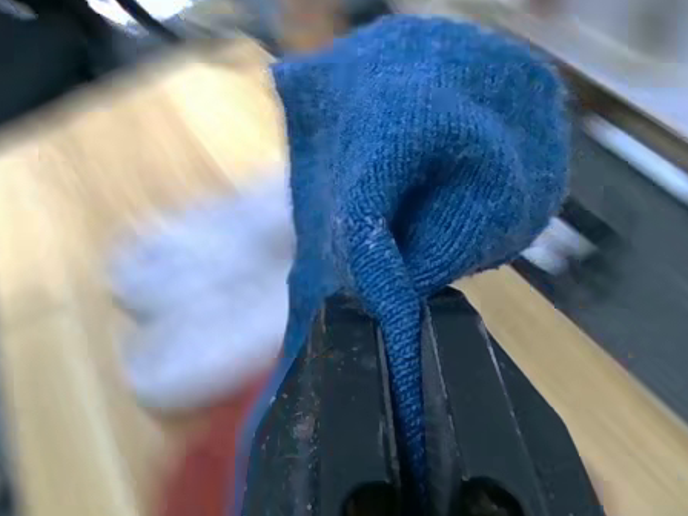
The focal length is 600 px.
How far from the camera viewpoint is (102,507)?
31.4cm

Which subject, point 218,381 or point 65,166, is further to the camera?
point 65,166

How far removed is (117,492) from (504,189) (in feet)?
0.983

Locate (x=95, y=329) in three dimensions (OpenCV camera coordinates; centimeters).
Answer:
(-16.2, 4.7, 39.0)

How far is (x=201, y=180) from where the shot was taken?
0.469 m

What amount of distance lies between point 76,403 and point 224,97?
1.000 feet

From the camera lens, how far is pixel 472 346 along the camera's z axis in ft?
0.240

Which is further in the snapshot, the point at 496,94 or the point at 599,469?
the point at 599,469

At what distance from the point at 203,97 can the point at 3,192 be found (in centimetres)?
19.3

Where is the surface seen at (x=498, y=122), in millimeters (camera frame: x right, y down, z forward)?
(25, -22, 97)

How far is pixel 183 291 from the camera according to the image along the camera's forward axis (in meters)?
0.380

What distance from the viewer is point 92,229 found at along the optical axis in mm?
455

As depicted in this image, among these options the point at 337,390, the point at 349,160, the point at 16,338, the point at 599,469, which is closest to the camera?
the point at 337,390

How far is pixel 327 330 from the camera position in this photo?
0.076m

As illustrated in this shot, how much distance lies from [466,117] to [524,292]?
274 millimetres

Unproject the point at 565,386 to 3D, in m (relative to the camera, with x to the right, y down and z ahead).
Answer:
(0.113, 0.065, 0.309)

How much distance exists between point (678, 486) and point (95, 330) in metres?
0.336

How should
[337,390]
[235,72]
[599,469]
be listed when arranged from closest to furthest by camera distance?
1. [337,390]
2. [599,469]
3. [235,72]

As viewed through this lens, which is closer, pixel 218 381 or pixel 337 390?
pixel 337 390

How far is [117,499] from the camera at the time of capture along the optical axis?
31.4cm

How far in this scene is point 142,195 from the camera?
0.472 m

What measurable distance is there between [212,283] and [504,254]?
12.03 inches

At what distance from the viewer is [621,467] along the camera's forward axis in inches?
11.03
